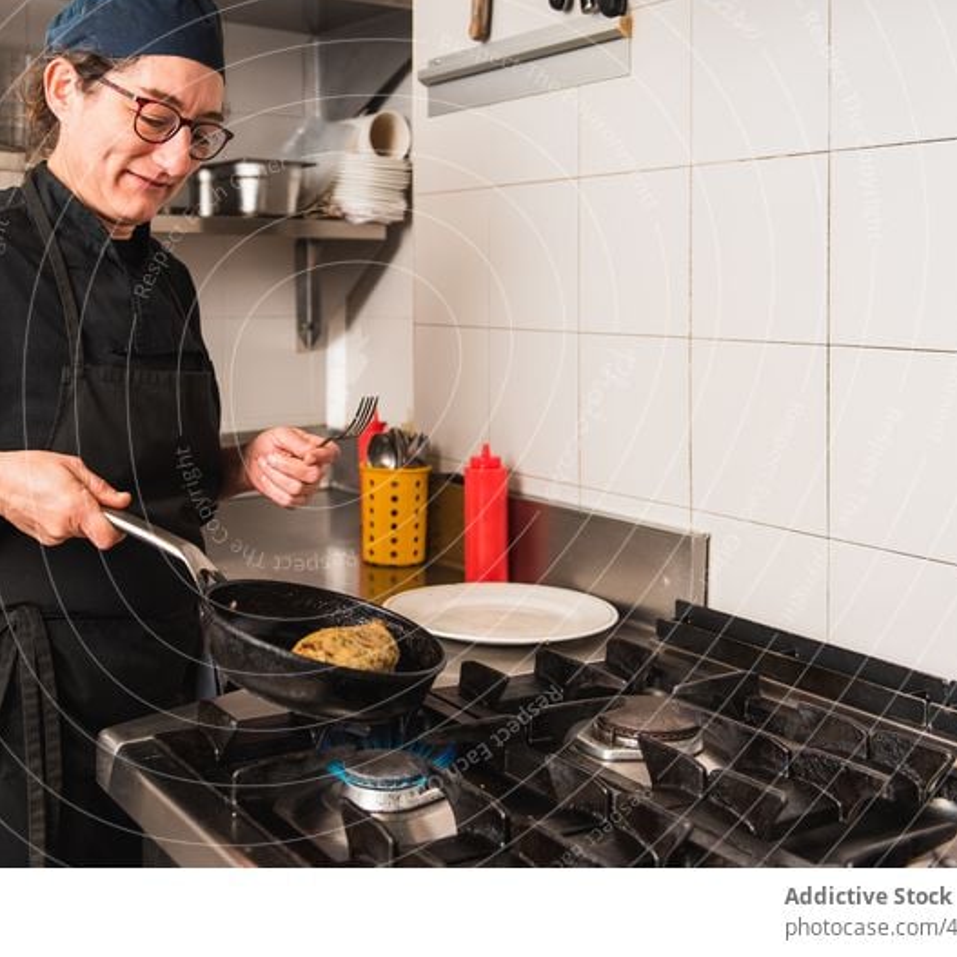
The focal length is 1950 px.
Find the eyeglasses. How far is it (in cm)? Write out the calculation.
Position in the image: (173, 122)
Endpoints: (98, 80), (222, 147)
Span in pixels = sqrt((222 - 98)^2 + (147 - 80)^2) = 141 px
True span ≈ 15.8 cm
Depth = focal length * true span / span in pixels = 1950 * 15.8 / 141 = 218.5 cm
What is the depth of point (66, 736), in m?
2.193
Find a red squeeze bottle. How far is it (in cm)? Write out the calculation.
Position in the image: (485, 518)
Endpoints: (483, 443), (487, 582)
Span in pixels = sqrt((487 - 483)^2 + (582 - 443)^2) = 139 px
True span ≈ 19.0 cm
Depth = focal length * true span / span in pixels = 1950 * 19.0 / 139 = 266.5 cm
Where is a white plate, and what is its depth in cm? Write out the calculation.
Position in the image: (505, 612)
Endpoints: (385, 605), (616, 618)
Span in pixels = sqrt((616 - 385)^2 + (618 - 605)^2) = 231 px
True span ≈ 29.3 cm
Depth = focal length * true span / span in pixels = 1950 * 29.3 / 231 = 247.3 cm
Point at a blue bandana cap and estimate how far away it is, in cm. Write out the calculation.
Position in the image: (140, 22)
Endpoints: (48, 24), (222, 24)
Span in pixels = 222 - 48 = 174 px
True span ≈ 19.8 cm
Depth = focal length * true span / span in pixels = 1950 * 19.8 / 174 = 221.9 cm
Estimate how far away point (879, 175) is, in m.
2.182
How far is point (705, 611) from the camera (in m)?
2.384
